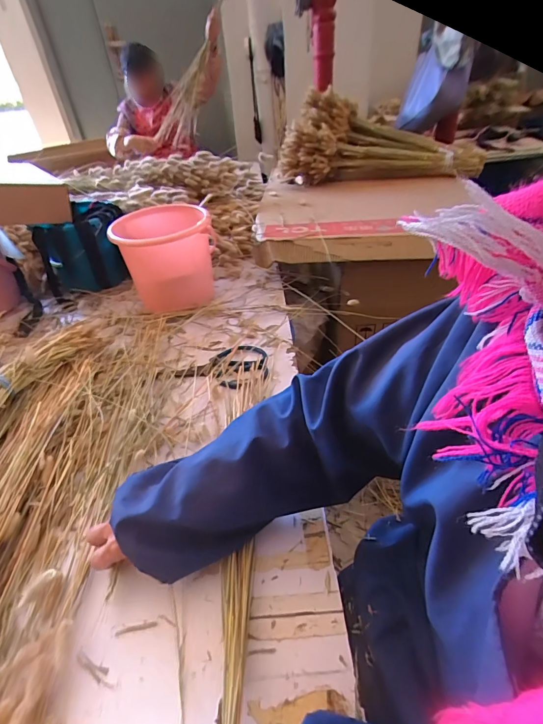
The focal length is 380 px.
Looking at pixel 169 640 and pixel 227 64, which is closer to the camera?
pixel 169 640

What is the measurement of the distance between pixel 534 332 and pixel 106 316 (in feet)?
2.990

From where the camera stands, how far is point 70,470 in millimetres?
548

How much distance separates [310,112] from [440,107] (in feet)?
1.606

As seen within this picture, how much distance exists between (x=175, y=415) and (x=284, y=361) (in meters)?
0.227

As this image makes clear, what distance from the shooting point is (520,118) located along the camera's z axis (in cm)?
195.7

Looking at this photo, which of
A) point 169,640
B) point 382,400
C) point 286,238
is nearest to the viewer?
point 382,400

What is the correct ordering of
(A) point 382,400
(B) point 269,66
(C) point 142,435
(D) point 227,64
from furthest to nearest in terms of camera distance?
(D) point 227,64 > (B) point 269,66 > (C) point 142,435 > (A) point 382,400

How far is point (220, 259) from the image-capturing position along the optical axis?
1011mm

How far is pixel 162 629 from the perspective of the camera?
39.6 centimetres

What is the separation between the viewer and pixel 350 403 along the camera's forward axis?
13.76 inches

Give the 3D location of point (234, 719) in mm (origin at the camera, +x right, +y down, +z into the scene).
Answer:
(-31, 298, 316)

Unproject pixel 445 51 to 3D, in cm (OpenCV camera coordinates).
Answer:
(52.0, -93.0, 113.9)

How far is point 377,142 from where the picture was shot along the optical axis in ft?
3.628

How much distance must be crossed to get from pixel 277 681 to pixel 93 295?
0.905 meters

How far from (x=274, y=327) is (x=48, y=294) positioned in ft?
2.233

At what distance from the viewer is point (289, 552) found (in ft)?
1.460

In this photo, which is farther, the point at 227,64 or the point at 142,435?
the point at 227,64

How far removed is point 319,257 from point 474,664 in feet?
2.542

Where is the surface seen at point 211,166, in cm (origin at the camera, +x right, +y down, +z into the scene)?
(-17.6, -57.8, 112.4)

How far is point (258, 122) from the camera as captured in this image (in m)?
1.924

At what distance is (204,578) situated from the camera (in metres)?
0.428

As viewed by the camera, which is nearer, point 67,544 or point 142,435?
point 67,544
